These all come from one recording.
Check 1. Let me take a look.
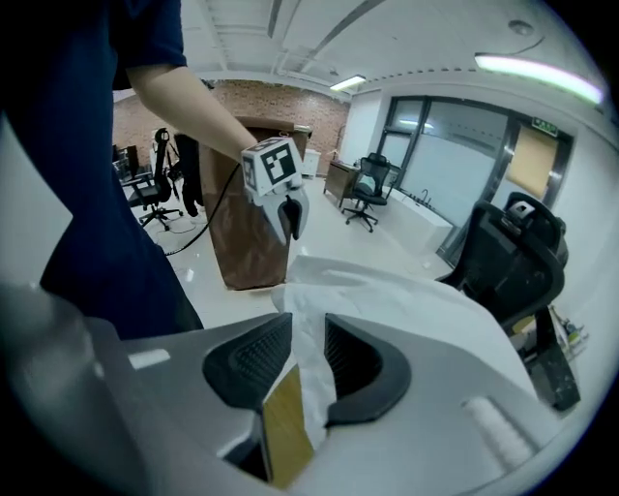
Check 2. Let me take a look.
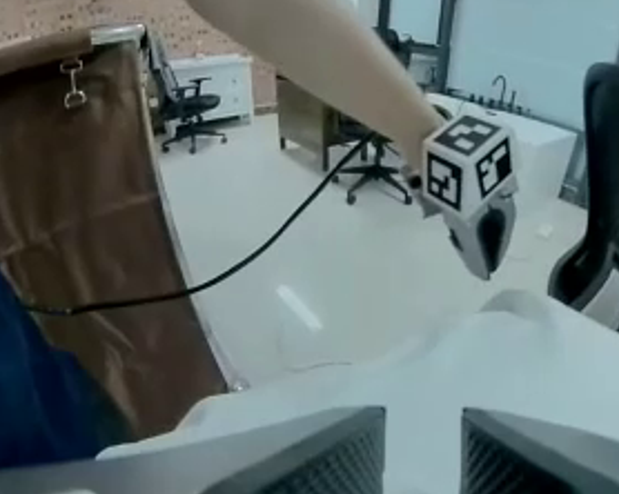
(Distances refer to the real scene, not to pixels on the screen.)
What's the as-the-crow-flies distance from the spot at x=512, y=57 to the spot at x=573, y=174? Around 1.11 m.
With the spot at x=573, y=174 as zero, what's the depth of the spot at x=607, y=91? Around -1.59 m.
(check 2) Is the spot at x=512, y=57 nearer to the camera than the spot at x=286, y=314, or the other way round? The spot at x=286, y=314.
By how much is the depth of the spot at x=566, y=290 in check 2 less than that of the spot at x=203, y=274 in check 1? 0.41 m.
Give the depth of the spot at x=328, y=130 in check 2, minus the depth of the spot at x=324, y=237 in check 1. 0.69 m.
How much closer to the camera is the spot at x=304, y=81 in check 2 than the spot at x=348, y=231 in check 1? 1.78 m.
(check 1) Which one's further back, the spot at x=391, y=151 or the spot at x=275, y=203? The spot at x=391, y=151.
